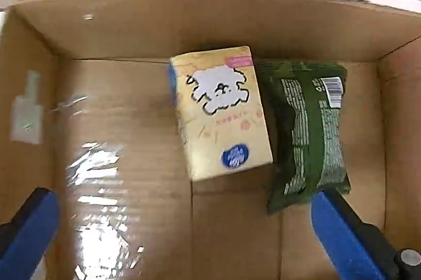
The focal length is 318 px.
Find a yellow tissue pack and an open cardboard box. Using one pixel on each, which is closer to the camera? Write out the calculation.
Yellow tissue pack: pixel (221, 112), depth ≈ 22.8 cm
Open cardboard box: pixel (234, 16), depth ≈ 20.6 cm
Compare the depths: 20.6 < 22.8
Answer: open cardboard box
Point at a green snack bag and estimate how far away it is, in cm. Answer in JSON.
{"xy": [312, 129], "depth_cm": 22.7}
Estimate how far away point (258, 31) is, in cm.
22.7
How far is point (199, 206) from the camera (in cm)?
26.0
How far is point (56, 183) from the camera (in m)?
0.250
